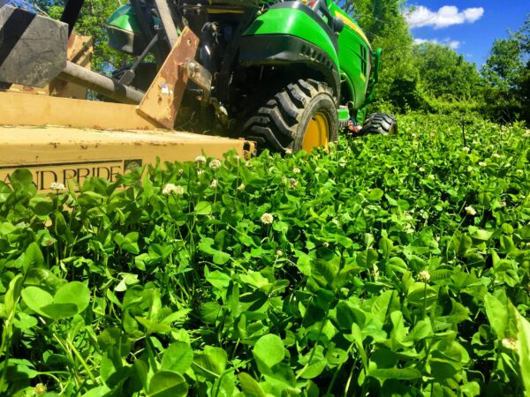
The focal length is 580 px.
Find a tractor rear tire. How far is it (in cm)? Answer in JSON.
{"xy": [294, 117], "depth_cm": 345.4}
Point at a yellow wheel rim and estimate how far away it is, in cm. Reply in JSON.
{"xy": [316, 133], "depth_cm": 400.1}
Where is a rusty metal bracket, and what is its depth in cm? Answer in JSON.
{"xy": [170, 83], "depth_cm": 318.1}
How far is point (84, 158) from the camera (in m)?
2.50
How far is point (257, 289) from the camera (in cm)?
179.1
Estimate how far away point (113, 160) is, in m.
2.60
